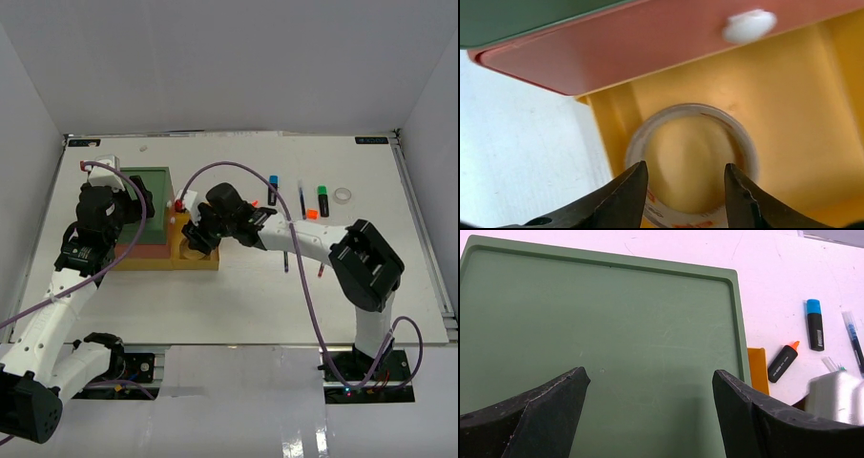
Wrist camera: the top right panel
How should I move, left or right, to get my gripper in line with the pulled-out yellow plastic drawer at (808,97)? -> Right.
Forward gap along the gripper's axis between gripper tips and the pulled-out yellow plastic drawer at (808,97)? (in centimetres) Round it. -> 9 cm.
